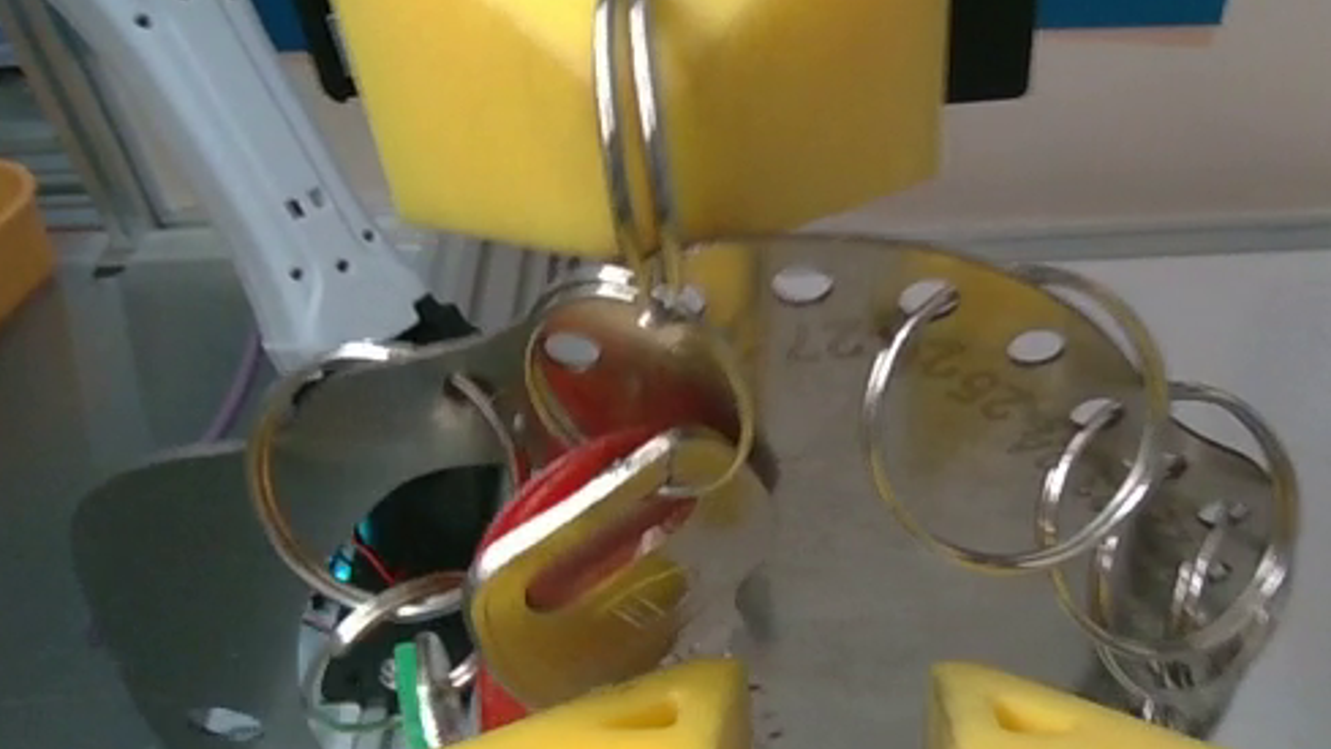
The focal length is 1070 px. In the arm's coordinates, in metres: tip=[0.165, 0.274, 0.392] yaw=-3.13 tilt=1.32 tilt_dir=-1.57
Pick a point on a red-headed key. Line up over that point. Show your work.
Red-headed key: at (572, 494)
Going straight down, the gripper lands: below the image
Offset right in the image ≈ -0.024 m
Offset up in the image ≈ 0.010 m
Image right, in the arm's axes = (cos(yaw), sin(yaw)) = (cos(-3.13), sin(-3.13)) = (-1.000, -0.012)
Image up, in the arm's axes = (-sin(yaw), cos(yaw)) = (0.012, -1.000)
Move = offset right · image right + offset up · image up = -0.024 · (-1.000, -0.012) + 0.010 · (0.012, -1.000) = (0.024, -0.010) m
New position = tip + move = (0.165, 0.274) + (0.024, -0.010) = (0.189, 0.264) m
Distance to move = √(0.024² + (-0.010)²) = 0.026 m
Lined up to begin with (within 0.02 m)? 0.026 ≥ 0.02, so no
